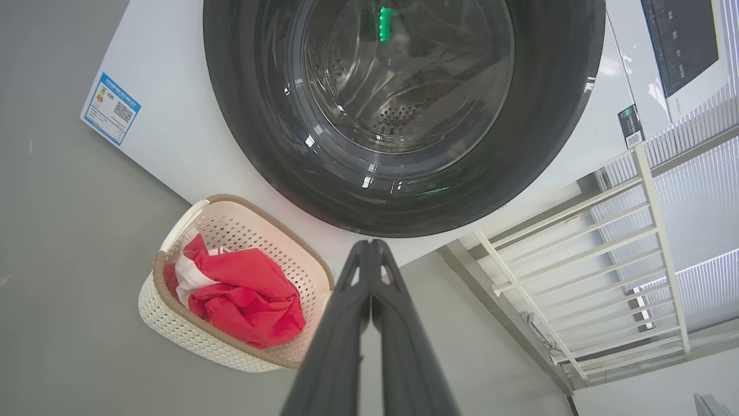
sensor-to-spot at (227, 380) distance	0.488m.
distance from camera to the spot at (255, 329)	0.449m.
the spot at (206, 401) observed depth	0.451m.
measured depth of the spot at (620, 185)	1.427m.
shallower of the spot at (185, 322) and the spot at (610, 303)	The spot at (185, 322).
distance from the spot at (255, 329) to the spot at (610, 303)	2.323m.
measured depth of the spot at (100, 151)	0.501m.
